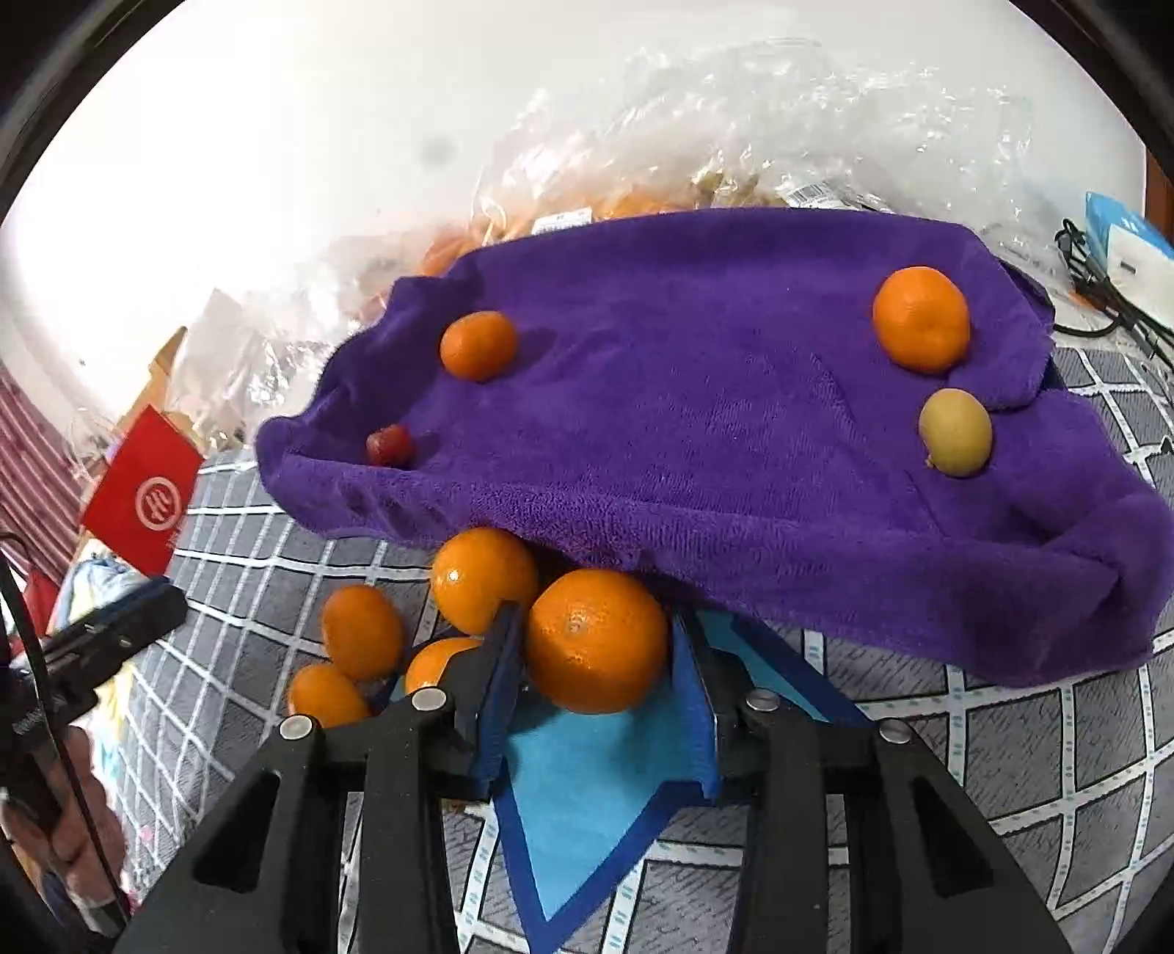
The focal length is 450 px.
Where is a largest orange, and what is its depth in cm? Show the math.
Location: (596, 639)
Edge pixels: (525, 642), (669, 642)
Span in pixels = 669 − 525 = 144 px
Real span ≈ 3.5 cm
Distance = focal length × real span ÷ span in pixels = 450 × 3.5 ÷ 144 = 10.9 cm
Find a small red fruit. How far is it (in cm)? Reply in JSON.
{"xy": [389, 445], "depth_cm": 19.3}
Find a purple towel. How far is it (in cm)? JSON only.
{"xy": [734, 456], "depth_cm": 15.0}
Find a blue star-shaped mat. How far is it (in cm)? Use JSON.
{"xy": [588, 793], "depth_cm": 10.4}
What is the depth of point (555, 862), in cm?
9.3
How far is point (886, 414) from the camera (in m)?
0.138
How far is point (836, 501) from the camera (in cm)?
12.6
